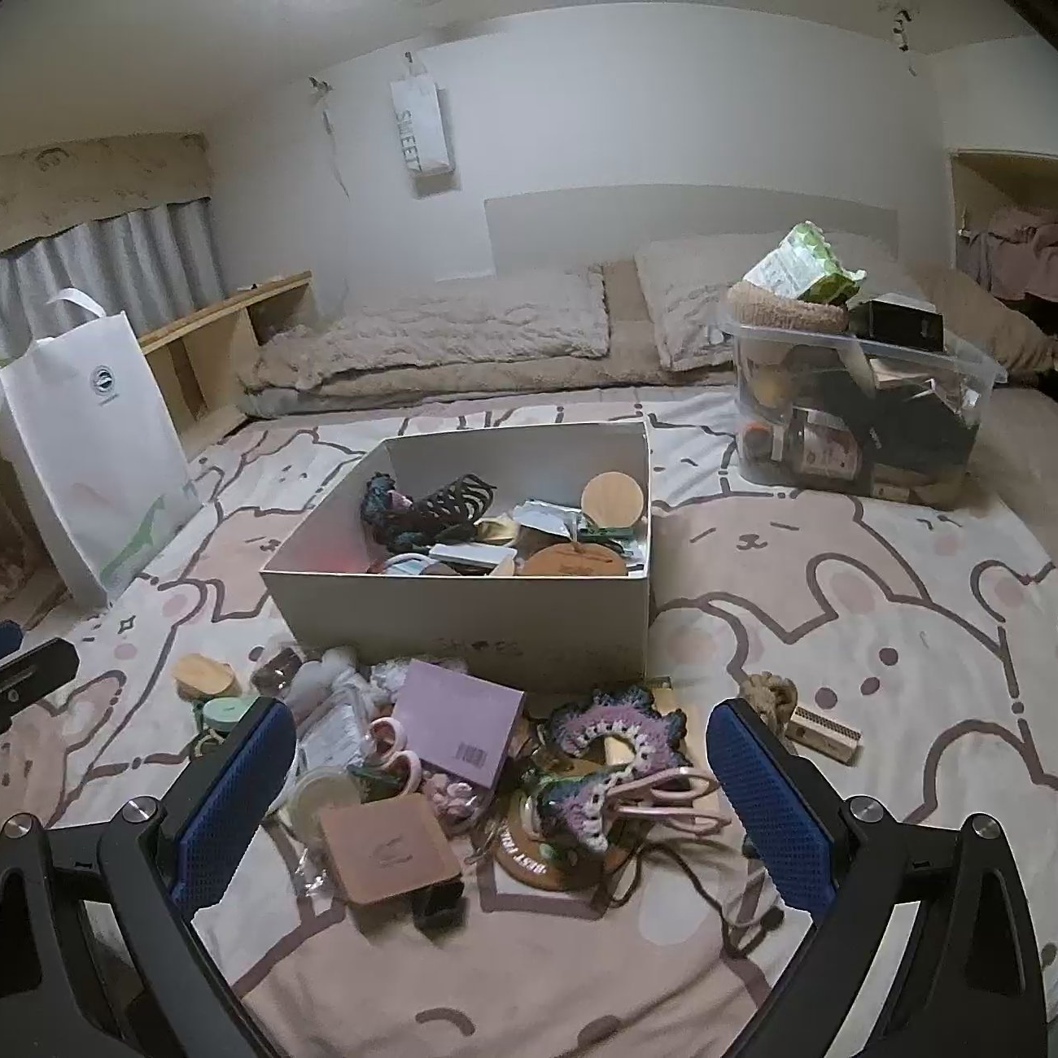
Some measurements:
Sliding the cork disc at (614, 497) over to the purple card would move it in the image in this vertical direction: down.
the purple card is the destination; in depth from the camera, the cork disc goes closer
